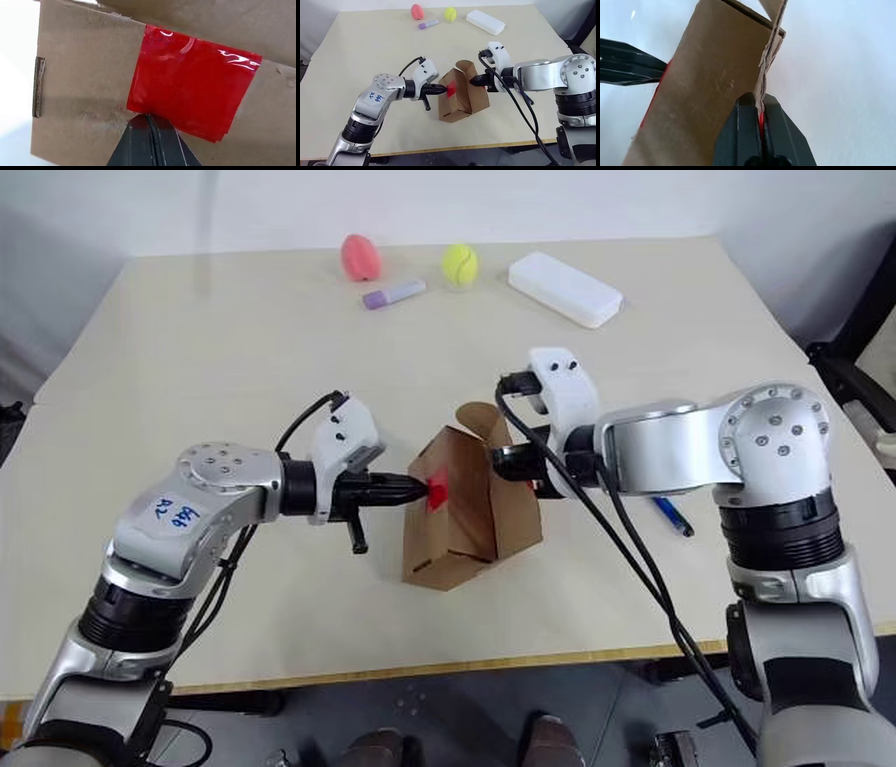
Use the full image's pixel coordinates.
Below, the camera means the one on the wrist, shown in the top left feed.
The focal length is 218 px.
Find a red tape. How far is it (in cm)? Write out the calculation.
Location: (191, 89)
Edges: (135, 71), (241, 100)
Size in the image = sqrt((241 - 135)**2 + (100 - 71)**2) = 110 px
Real size ~ 4.4 cm
Depth = focal length * real size / size in the image = 218 * 4.4 / 110 = 8.7 cm
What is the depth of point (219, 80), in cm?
8.3
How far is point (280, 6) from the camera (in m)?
0.09
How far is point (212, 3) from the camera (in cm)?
9.4
